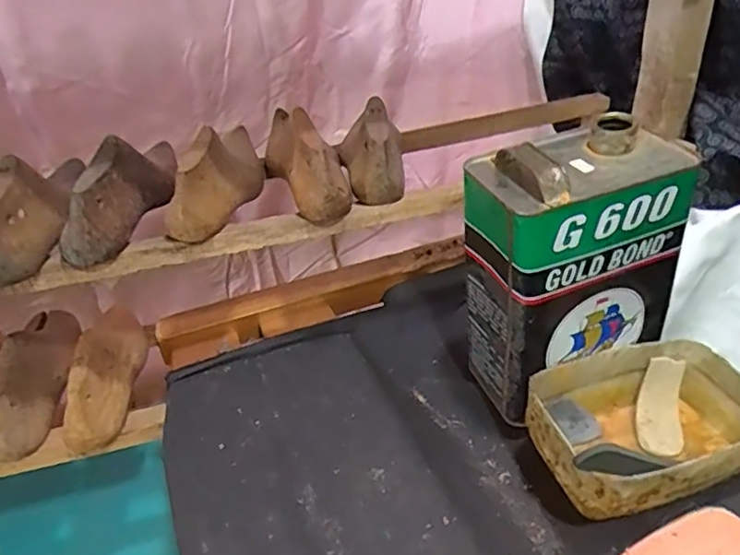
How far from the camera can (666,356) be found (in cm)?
56.5

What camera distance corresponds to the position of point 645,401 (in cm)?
56.3

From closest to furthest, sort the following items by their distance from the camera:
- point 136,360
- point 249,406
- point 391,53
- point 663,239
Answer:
point 663,239
point 249,406
point 136,360
point 391,53

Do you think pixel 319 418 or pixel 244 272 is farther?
pixel 244 272

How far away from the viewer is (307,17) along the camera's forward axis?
97.6 centimetres

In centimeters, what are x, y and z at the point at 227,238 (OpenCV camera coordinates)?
(-13.1, -3.6, 56.7)

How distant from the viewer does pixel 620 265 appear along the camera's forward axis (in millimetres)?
502

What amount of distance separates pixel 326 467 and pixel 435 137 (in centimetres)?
41.3

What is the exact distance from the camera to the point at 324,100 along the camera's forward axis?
1.07 m

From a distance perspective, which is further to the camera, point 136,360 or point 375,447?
point 136,360

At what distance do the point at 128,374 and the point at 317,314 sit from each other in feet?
0.76

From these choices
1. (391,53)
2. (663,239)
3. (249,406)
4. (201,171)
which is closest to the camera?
(663,239)

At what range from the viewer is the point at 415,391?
2.179 ft

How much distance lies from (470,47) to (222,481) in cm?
79.3

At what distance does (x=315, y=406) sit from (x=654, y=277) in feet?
1.12

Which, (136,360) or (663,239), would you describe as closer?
(663,239)

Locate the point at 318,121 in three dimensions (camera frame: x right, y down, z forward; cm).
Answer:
(-8.8, -26.9, 105.6)

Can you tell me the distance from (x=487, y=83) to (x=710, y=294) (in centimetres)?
52.6

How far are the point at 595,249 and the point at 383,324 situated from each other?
11.68 inches

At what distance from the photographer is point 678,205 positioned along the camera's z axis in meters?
0.49

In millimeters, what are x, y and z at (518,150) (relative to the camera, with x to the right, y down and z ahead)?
(124, -106, 512)

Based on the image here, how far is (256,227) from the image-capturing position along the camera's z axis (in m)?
0.57

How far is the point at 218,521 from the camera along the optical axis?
52.0 cm
